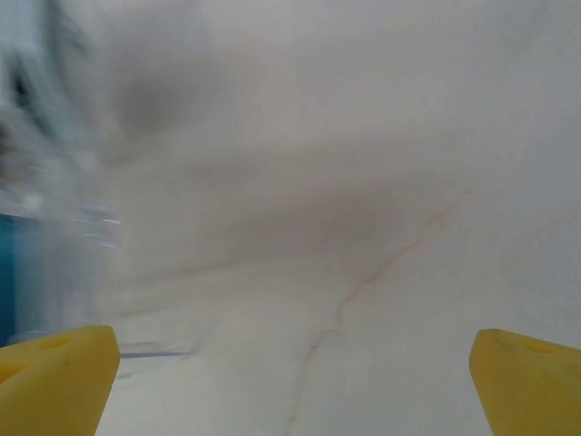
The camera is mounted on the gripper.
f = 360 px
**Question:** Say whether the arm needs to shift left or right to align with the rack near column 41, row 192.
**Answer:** Left, judging by the image.

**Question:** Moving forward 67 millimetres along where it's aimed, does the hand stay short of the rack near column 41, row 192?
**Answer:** Yep.

